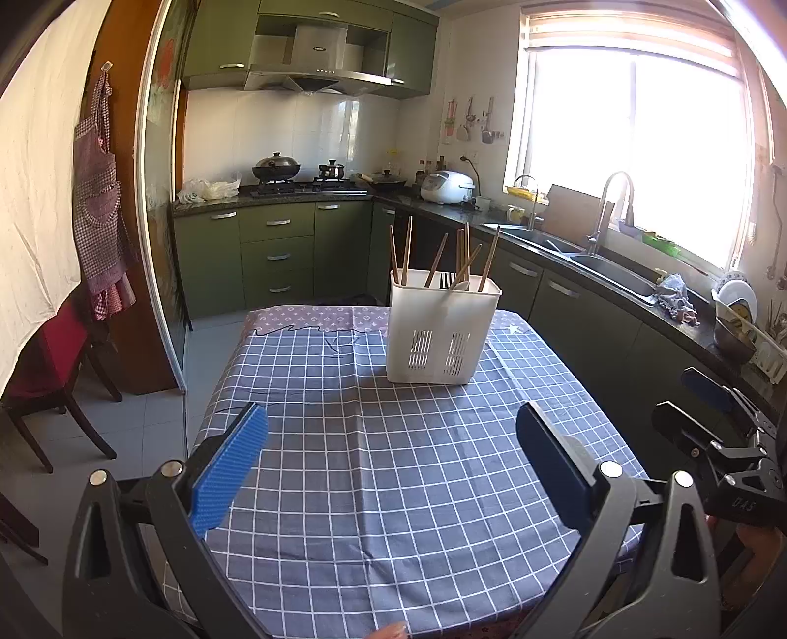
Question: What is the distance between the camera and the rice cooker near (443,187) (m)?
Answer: 1.646

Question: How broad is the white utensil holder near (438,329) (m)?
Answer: 0.137

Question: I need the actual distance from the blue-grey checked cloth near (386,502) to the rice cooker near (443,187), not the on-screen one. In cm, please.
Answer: 171.5

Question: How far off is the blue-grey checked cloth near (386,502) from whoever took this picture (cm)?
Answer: 27.5

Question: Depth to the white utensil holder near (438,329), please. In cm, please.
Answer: 39.5

